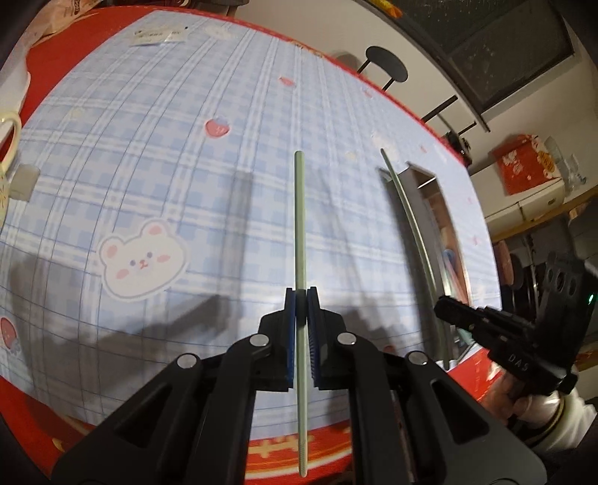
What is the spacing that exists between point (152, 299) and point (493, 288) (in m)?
0.761

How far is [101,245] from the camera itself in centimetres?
11.8

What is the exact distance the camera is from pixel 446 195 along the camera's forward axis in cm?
43.9

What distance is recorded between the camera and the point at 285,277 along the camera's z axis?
0.184 m

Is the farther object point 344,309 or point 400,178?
point 400,178

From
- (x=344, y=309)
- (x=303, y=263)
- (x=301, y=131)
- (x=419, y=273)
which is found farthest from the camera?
(x=419, y=273)

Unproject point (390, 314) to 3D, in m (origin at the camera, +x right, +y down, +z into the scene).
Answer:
(0.101, 0.083, 0.230)

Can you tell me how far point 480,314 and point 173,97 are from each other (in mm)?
365

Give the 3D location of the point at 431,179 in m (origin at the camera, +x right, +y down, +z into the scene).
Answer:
(0.224, -0.101, 0.333)

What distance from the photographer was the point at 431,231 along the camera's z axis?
259 millimetres

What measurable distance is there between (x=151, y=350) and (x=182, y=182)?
5.07 inches

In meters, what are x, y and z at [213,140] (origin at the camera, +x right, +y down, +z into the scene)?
(-0.079, -0.092, 0.191)

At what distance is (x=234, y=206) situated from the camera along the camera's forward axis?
182mm

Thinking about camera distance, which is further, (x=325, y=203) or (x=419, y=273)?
(x=419, y=273)

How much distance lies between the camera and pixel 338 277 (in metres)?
0.211

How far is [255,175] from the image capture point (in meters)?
0.201

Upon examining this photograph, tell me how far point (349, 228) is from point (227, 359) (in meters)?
0.196

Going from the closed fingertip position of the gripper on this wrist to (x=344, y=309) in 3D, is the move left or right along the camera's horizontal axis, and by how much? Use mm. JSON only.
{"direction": "right", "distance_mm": 42}

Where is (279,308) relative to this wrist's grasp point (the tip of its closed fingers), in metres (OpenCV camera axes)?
(-0.015, 0.019, 0.043)

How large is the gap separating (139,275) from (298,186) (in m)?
0.127

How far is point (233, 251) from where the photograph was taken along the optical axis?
0.555 feet

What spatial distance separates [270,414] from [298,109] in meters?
0.331

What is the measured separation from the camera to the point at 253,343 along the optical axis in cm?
7.6

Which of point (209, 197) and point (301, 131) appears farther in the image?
point (301, 131)

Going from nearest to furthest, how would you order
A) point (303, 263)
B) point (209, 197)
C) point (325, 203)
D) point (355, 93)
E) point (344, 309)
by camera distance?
point (303, 263)
point (209, 197)
point (344, 309)
point (325, 203)
point (355, 93)

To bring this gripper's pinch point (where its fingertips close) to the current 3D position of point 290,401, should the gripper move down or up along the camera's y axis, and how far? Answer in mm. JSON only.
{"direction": "down", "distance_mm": 93}

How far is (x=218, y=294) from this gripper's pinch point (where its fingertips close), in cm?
6.1
